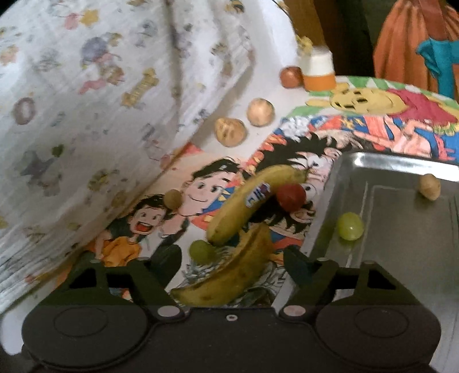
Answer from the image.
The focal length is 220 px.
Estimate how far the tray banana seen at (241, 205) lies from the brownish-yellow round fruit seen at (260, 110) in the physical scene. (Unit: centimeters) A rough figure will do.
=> 22 centimeters.
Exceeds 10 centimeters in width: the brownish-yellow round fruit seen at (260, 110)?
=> No.
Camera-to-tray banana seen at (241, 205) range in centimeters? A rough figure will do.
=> 22 centimeters.
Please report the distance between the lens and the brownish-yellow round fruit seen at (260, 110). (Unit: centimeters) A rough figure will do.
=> 36 centimeters.
